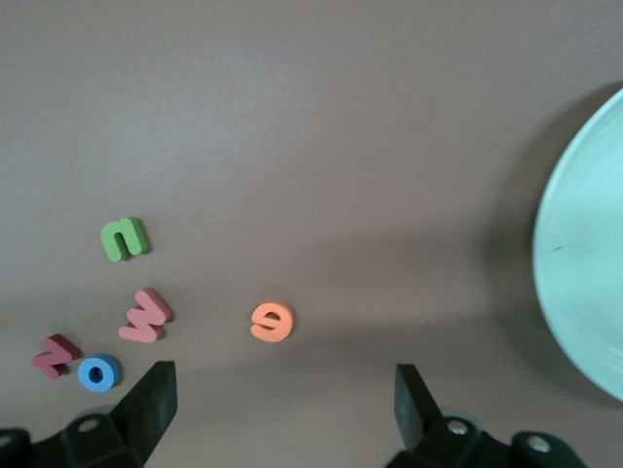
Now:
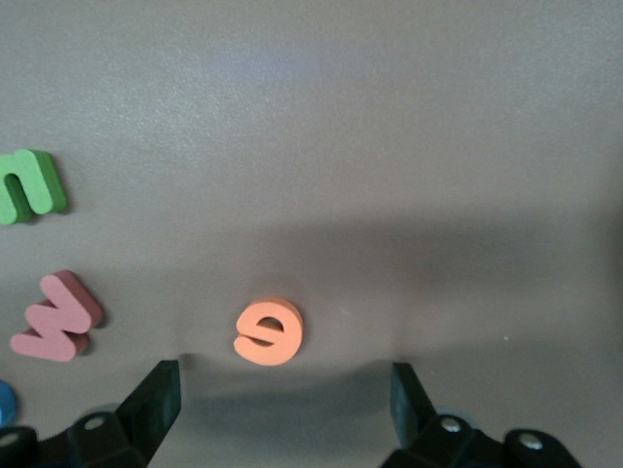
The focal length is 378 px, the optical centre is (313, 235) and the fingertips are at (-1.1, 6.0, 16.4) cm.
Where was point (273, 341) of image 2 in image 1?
[274, 326]
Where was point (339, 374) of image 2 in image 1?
[316, 347]
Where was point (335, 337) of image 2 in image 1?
[313, 323]
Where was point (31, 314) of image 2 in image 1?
[130, 314]
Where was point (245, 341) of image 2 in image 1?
[257, 327]
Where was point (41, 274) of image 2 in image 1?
[135, 290]
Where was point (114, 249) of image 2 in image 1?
[177, 273]
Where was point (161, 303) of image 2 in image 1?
[205, 305]
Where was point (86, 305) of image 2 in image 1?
[161, 308]
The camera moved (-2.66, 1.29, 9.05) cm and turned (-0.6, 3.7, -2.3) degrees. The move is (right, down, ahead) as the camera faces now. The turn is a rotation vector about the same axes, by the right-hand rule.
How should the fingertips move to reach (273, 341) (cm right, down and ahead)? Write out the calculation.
Same point in image 1: (274, 326)
Lens distortion: small
Corrected for the turn = (274, 326) rotated by (0.6, -3.7, 2.3) degrees = (246, 320)
Shift in x = 246 - 273 = -27 px
Pixels from centre = 246 - 313 = -67 px
Depth = (focal length * move right - pixels from centre * move ahead) / shift = (378 * (-2.66) - (-67) * 9.05) / (-27) = (-1005.48 - (-606.35)) / (-27) = -399.13 / (-27) = 14.8 cm
Right of the camera = (x - centre x) * depth / focal length = (273 - 313) * 14.8 / 378 = -1.6 cm
Down from the camera = (y - centre y) * depth / focal length = (341 - 235) * 14.8 / 378 = 4.2 cm
From the fingertips = (right, down, depth) - fingertips = (-1.6, 4.2, 14.8) - (-1.1, 6.0, 16.4) = (-0.5, -1.8, -1.6) cm
Between the fingers? no
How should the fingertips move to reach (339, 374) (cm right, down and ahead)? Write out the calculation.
Same point in image 1: (316, 347)
Lens distortion: small
Corrected for the turn = (316, 347) rotated by (0.6, -3.7, 2.3) degrees = (287, 342)
Shift in x = 287 - 339 = -52 px
Pixels from centre = 287 - 313 = -26 px
Depth = (focal length * move right - pixels from centre * move ahead) / shift = (378 * (-2.66) - (-26) * 9.05) / (-52) = (-1005.48 - (-235.3)) / (-52) = -770.18 / (-52) = 14.8 cm
Right of the camera = (x - centre x) * depth / focal length = (339 - 313) * 14.8 / 378 = 1.0 cm
Down from the camera = (y - centre y) * depth / focal length = (374 - 235) * 14.8 / 378 = 5.4 cm
From the fingertips = (right, down, depth) - fingertips = (1.0, 5.4, 14.8) - (-1.1, 6.0, 16.4) = (2.1, -0.6, -1.6) cm
Between the fingers? maybe
